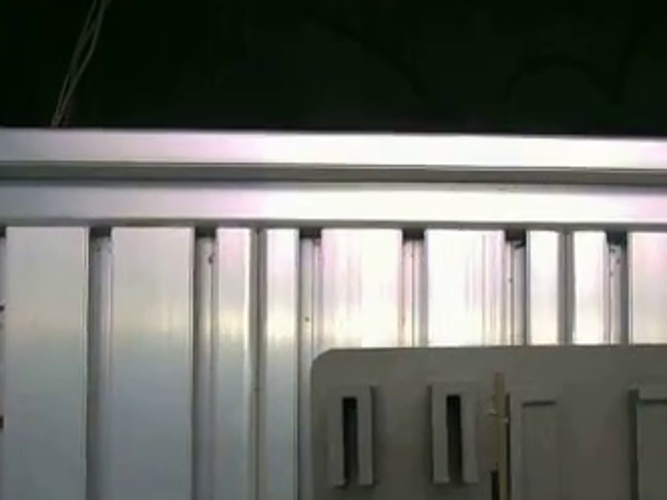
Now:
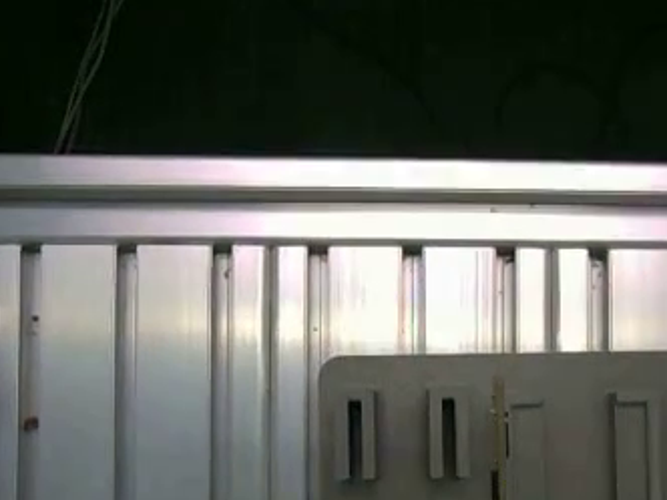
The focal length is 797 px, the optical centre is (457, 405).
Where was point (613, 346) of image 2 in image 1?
[633, 338]
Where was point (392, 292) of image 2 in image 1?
[392, 278]
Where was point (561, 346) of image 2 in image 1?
[576, 338]
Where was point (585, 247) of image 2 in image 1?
[602, 230]
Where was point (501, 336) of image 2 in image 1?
[511, 327]
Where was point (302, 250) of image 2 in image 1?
[292, 233]
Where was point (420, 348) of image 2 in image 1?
[422, 340]
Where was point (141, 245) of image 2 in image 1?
[116, 228]
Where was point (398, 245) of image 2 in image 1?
[398, 228]
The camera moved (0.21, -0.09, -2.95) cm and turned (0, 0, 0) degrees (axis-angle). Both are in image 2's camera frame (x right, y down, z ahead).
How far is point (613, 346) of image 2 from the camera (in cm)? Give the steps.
Same point in image 1: (633, 338)
Lens distortion: small
With the camera's turn undone = (633, 338) rotated by (0, 0, 0) degrees = (633, 338)
Parallax in x = 633 − 613 = 20 px
Pixels from centre = 633 − 457 = 176 px
Depth = (focal length × move right − pixels from centre × move ahead) / parallax = (797 × 0.21 − 176 × (-2.95)) / 20 = (167.37 − (-519.2)) / 20 = 686.57 / 20 = 34.3 cm
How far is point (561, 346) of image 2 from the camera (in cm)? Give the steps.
Same point in image 1: (576, 338)
Lens distortion: small
With the camera's turn undone = (576, 338) rotated by (0, 0, 0) degrees = (576, 338)
Parallax in x = 576 − 561 = 15 px
Pixels from centre = 576 − 457 = 119 px
Depth = (focal length × move right − pixels from centre × move ahead) / parallax = (797 × 0.21 − 119 × (-2.95)) / 15 = (167.37 − (-351.05)) / 15 = 518.42 / 15 = 34.6 cm
